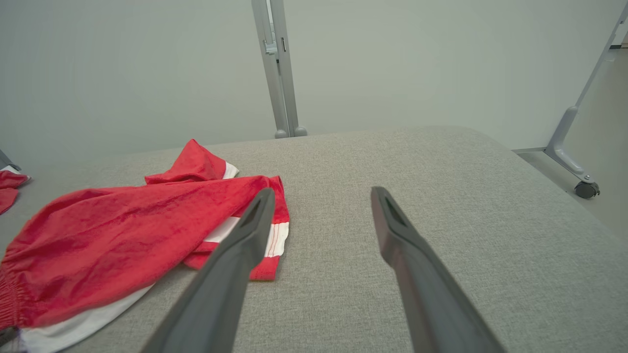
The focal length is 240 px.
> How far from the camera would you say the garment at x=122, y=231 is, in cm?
22.5 centimeters
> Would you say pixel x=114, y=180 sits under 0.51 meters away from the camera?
Yep
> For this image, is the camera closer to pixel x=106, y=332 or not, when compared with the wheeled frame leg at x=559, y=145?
Yep
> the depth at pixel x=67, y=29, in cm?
56.1 centimeters
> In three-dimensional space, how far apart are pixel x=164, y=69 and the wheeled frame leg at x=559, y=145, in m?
1.269 meters
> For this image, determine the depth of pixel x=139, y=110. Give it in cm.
69.4 centimeters
